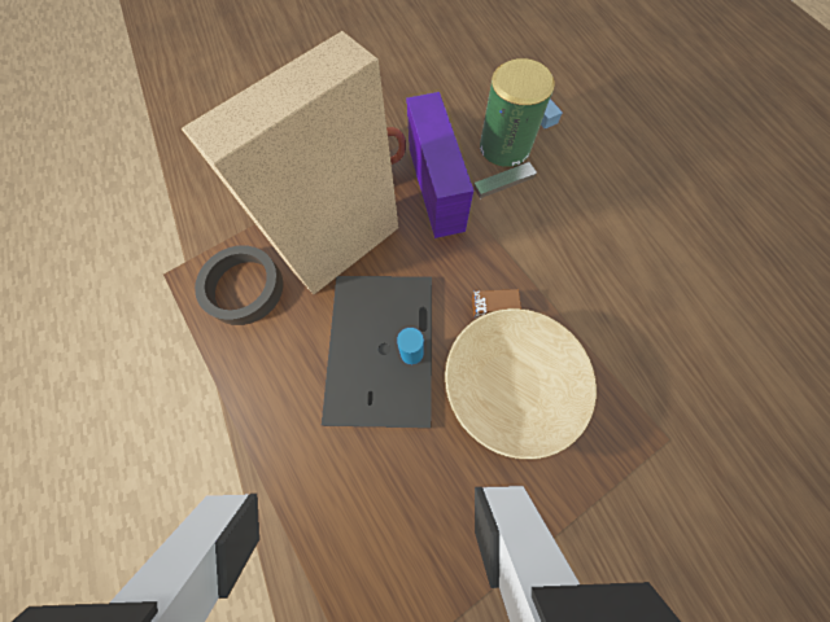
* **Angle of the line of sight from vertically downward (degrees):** 20
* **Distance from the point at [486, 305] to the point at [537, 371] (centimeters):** 9.5
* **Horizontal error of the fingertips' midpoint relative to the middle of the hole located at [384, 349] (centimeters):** 12.1
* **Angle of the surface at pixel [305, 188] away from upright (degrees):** 0
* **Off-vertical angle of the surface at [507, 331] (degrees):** 43
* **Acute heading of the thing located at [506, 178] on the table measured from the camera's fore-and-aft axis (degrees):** 71
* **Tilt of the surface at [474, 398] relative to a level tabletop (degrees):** 40
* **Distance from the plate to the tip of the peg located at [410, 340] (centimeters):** 5.9
